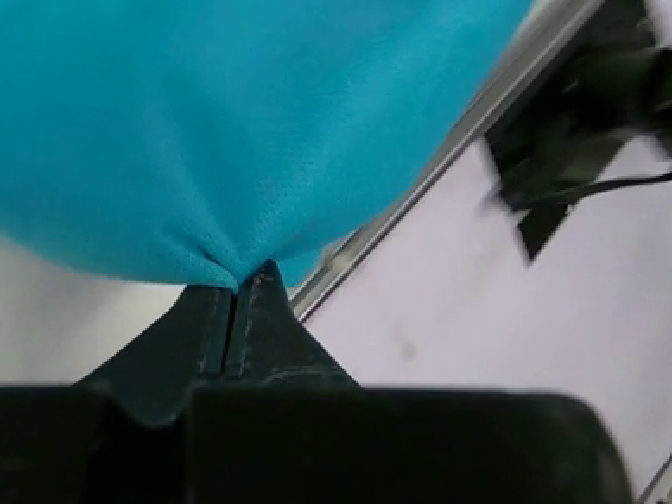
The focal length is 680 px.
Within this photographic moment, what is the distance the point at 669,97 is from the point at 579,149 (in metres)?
0.095

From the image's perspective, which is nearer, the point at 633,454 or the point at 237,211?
the point at 237,211

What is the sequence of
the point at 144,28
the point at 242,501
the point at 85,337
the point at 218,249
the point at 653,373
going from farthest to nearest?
1. the point at 653,373
2. the point at 85,337
3. the point at 144,28
4. the point at 218,249
5. the point at 242,501

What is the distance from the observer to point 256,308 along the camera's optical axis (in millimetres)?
110

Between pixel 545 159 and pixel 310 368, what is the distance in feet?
1.428

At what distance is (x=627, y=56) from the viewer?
0.459m

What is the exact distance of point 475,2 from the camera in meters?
0.186

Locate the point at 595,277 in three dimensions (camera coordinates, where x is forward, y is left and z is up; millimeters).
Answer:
(576, -209, -19)

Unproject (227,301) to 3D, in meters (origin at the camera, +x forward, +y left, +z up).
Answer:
(0.113, 0.018, -0.008)

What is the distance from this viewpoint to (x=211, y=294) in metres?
0.117

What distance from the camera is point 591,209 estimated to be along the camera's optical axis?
1.804ft

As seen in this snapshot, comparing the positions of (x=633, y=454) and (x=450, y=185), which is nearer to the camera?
(x=450, y=185)

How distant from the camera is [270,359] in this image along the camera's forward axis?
0.089 metres

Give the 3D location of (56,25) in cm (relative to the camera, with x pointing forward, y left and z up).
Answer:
(24.0, 10.5, 8.5)

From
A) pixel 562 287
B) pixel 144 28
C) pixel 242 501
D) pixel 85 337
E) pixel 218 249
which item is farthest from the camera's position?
pixel 562 287

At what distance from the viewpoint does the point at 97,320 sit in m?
0.317

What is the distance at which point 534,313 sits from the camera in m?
0.534

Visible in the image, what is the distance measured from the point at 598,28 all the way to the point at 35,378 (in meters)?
0.444

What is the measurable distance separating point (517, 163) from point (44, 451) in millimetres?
471

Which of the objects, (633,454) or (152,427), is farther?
(633,454)

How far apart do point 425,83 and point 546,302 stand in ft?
1.319

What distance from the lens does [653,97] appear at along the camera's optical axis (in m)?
0.428
